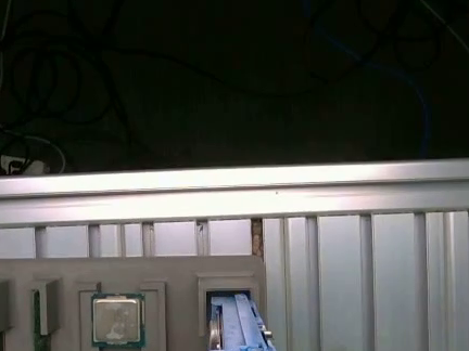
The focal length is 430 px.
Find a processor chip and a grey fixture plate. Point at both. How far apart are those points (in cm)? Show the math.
Processor chip: at (116, 321), depth ~ 29.4 cm
Grey fixture plate: at (175, 274), depth ~ 30.6 cm
Gap across the image ~ 5.0 cm
Depth gap = 30.6 - 29.4 = 1.2 cm
Straight-line distance = sqrt(gap across the image**2 + depth gap**2) = sqrt(5.0**2 + 1.2**2) = 5.1 cm
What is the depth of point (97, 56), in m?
1.133
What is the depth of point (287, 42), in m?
1.116
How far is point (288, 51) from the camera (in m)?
1.117
